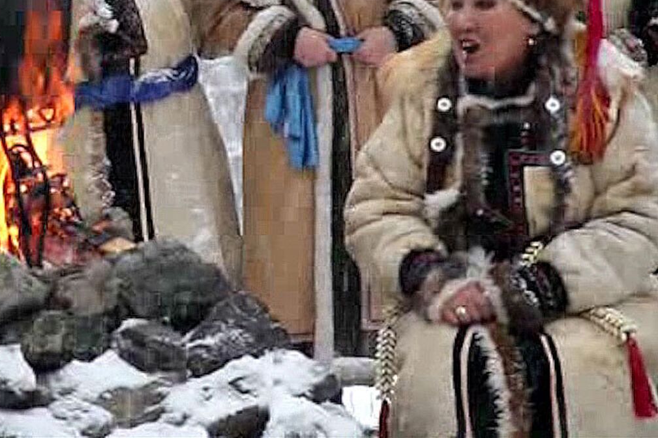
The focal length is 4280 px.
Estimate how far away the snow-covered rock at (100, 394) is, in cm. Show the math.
Opposite edges: (55, 415), (167, 380)
Actual span ≈ 27.6 cm
Span in pixels = √((167 − 55)² + (415 − 380)²) = 117 px
Depth = focal length × actual span ÷ span in pixels = 4280 × 27.6 ÷ 117 = 1009.6 cm
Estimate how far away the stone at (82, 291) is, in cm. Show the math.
Opposite edges: (55, 288), (117, 288)
Actual span ≈ 15.3 cm
Span in pixels = 117 − 55 = 62 px
Depth = focal length × actual span ÷ span in pixels = 4280 × 15.3 ÷ 62 = 1056.2 cm
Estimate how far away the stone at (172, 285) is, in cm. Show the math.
Opposite edges: (116, 285), (232, 286)
Actual span ≈ 29.1 cm
Span in pixels = √((232 − 116)² + (286 − 285)²) = 116 px
Depth = focal length × actual span ÷ span in pixels = 4280 × 29.1 ÷ 116 = 1073.7 cm
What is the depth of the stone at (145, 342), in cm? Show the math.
Opposite edges: (112, 344), (184, 344)
Actual span ≈ 17.3 cm
Span in pixels = 184 − 112 = 72 px
Depth = focal length × actual span ÷ span in pixels = 4280 × 17.3 ÷ 72 = 1028.4 cm
